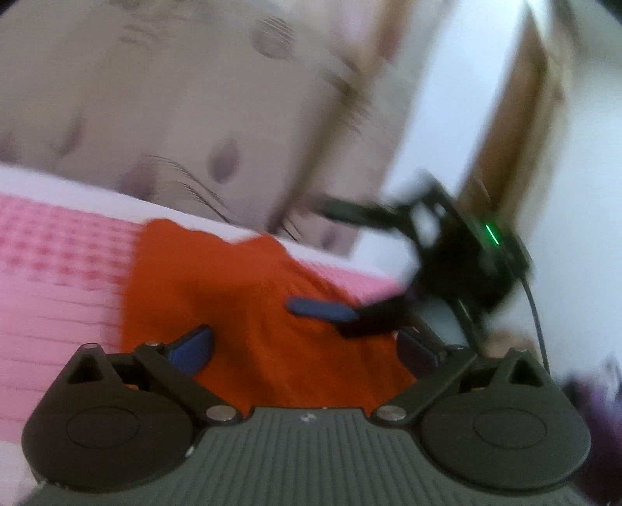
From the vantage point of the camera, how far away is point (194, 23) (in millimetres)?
304

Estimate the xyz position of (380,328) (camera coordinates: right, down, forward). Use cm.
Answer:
(5.8, 5.8, 23.1)

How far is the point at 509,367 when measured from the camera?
7.1cm

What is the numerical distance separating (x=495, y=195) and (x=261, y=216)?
1.14 meters

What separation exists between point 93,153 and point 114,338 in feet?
1.01

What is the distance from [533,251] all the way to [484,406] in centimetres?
169.7

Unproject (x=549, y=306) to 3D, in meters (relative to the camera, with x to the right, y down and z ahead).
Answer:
(1.300, 0.264, 1.168)

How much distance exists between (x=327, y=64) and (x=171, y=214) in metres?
0.38

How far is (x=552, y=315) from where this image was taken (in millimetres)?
1146

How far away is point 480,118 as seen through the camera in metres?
0.81

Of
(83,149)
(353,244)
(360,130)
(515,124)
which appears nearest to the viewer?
(83,149)

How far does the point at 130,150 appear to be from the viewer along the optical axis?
35.7 cm

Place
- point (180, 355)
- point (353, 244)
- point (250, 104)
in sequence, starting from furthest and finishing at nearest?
point (353, 244), point (250, 104), point (180, 355)

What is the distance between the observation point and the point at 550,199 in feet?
3.86

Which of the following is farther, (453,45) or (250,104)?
(453,45)

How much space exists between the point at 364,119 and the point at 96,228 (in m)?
0.47

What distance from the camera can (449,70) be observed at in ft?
2.03

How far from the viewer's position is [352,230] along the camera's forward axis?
2.350ft

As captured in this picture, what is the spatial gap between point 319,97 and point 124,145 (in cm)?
35.1

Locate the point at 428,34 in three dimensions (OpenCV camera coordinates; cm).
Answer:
(29.1, -53.9, 51.3)

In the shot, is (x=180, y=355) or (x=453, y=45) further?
(x=453, y=45)

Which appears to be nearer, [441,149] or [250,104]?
[250,104]

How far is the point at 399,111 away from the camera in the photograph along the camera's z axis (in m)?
0.59
